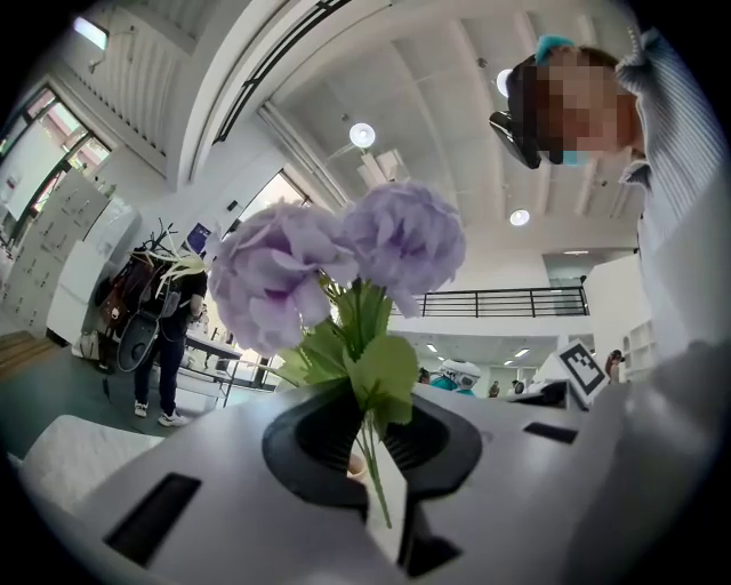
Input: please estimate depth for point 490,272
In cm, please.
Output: 467.9 centimeters
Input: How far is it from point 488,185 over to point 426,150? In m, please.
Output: 2.228 meters
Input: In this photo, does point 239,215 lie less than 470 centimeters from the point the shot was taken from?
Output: Yes
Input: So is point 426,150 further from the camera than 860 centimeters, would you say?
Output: No
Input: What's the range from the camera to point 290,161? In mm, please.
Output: 3333 millimeters
